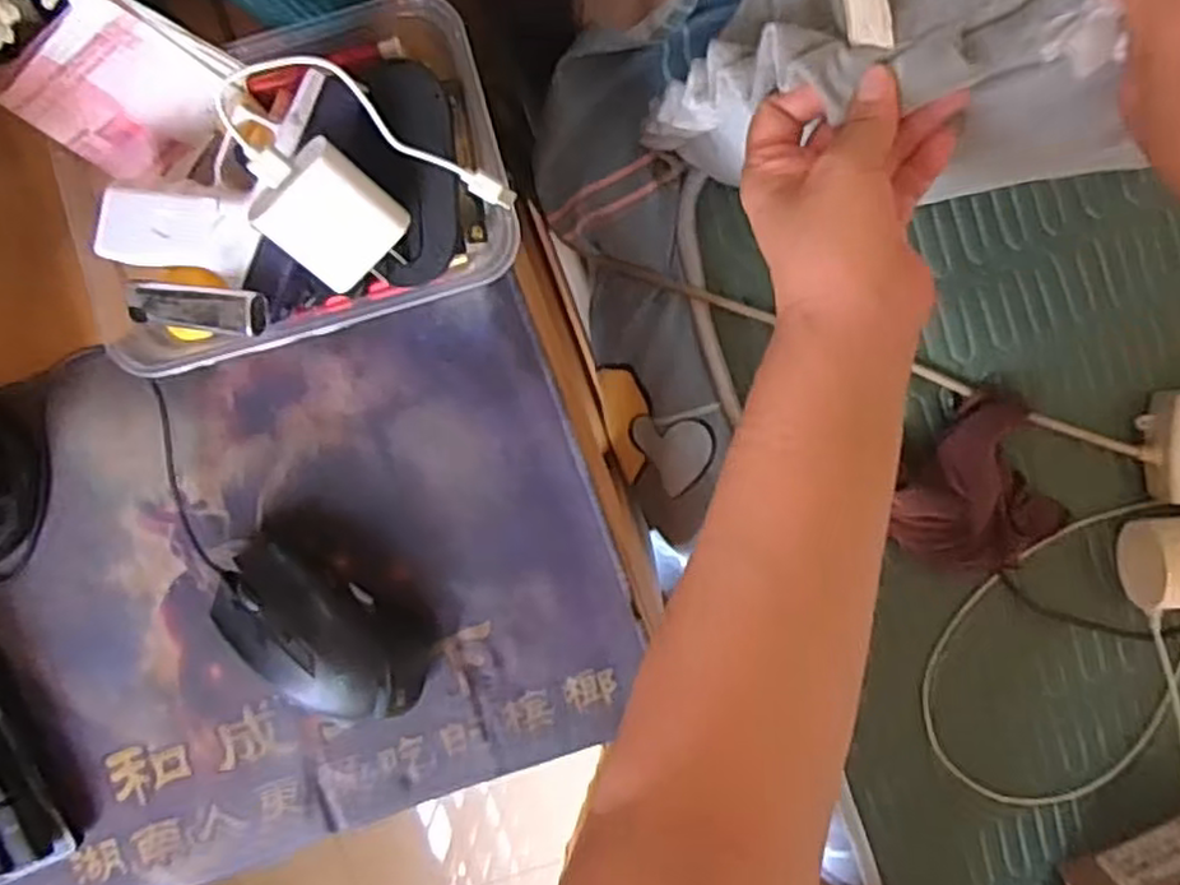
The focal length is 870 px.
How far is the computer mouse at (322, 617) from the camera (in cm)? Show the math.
Edges: (220, 577), (418, 701)
True span ≈ 12.1 cm
Span in pixels = √((418 - 220)² + (701 - 577)²) = 234 px
Depth = focal length · true span / span in pixels = 870 · 12.1 / 234 = 45.0 cm
